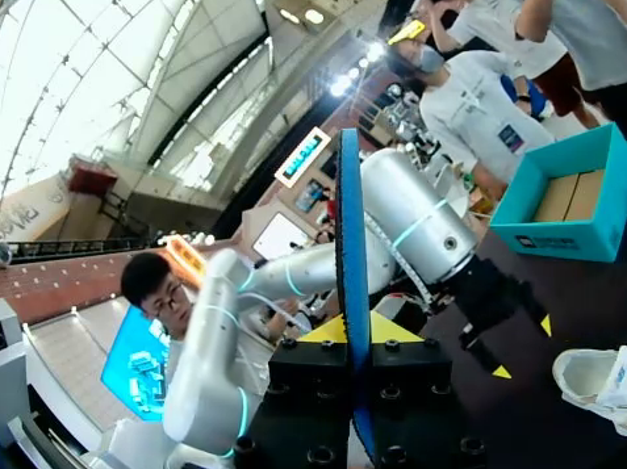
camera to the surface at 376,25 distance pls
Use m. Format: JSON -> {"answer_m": 5.41}
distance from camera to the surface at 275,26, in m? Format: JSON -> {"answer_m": 5.57}
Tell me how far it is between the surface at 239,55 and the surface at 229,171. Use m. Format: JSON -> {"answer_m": 3.07}
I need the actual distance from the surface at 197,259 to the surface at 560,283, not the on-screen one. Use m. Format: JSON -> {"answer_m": 5.30}
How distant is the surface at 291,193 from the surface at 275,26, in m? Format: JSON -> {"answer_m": 4.55}
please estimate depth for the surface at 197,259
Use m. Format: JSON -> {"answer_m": 4.94}
